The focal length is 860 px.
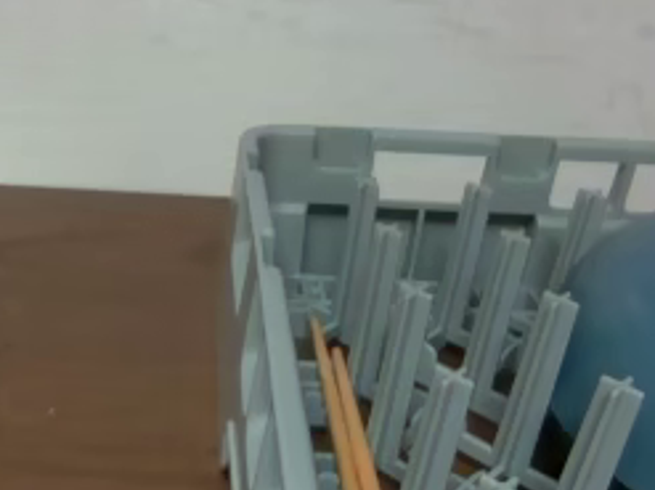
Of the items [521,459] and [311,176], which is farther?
[311,176]

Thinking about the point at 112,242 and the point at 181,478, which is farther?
the point at 112,242

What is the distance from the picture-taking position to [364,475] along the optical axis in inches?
13.30

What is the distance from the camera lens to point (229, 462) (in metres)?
0.349

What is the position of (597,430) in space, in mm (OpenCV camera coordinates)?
(84, 60, 295)

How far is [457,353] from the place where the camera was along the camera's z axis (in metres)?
0.461

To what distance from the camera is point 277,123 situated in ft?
1.958

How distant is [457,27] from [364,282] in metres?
0.222

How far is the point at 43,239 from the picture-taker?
20.82 inches

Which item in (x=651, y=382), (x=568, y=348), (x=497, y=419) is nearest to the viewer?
(x=651, y=382)

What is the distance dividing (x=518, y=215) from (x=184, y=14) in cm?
24.2

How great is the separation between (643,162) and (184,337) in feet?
0.843

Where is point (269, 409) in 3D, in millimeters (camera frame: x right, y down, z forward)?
(-17, 49, 255)

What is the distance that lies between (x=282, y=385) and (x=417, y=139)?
0.247 meters

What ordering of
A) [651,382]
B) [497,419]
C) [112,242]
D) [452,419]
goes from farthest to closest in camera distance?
[112,242]
[497,419]
[651,382]
[452,419]

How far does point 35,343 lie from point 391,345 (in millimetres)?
192

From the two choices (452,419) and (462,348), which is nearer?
(452,419)

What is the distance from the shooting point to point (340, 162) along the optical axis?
1.556 feet

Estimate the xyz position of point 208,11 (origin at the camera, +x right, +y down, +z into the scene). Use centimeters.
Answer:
(-7.8, -14.9, 56.0)

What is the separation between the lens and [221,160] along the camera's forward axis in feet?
1.981

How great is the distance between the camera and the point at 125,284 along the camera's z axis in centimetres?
49.1

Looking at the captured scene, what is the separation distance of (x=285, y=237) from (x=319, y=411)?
0.410 feet

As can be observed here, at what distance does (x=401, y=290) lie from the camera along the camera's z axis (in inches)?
12.97
